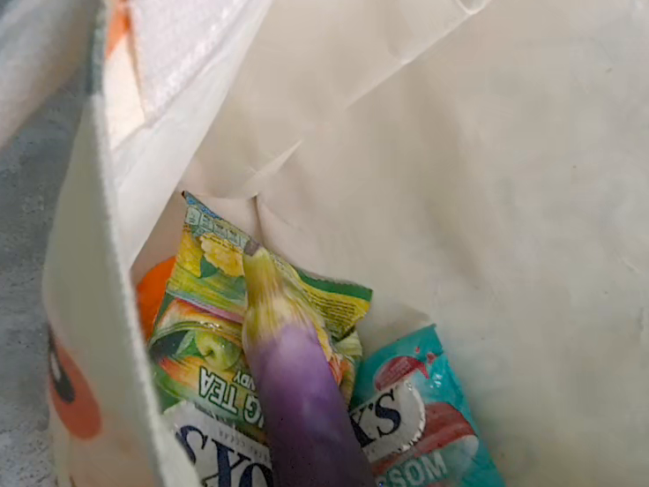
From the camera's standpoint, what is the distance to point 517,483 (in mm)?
299

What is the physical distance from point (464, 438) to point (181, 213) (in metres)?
0.166

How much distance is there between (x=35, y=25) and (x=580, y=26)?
0.620 feet

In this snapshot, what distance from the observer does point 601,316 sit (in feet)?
0.876

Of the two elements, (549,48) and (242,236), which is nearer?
(549,48)

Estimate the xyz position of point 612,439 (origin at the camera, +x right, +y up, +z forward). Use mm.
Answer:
(107, -70, 272)

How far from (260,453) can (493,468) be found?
105 millimetres

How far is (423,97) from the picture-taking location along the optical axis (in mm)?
272

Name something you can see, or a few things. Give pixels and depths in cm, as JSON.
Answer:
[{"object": "eggplant", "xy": [318, 468], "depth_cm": 25.7}]

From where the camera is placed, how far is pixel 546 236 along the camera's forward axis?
26.9 cm

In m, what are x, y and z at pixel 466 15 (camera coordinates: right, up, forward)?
(0.039, 0.063, 0.183)

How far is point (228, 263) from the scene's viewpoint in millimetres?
302

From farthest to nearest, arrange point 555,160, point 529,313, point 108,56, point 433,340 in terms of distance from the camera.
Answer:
point 433,340 → point 529,313 → point 555,160 → point 108,56

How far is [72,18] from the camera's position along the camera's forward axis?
0.262 feet

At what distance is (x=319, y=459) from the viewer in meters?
0.259

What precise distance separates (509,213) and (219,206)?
0.150m

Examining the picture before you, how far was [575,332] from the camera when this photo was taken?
278 mm

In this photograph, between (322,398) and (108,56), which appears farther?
(322,398)
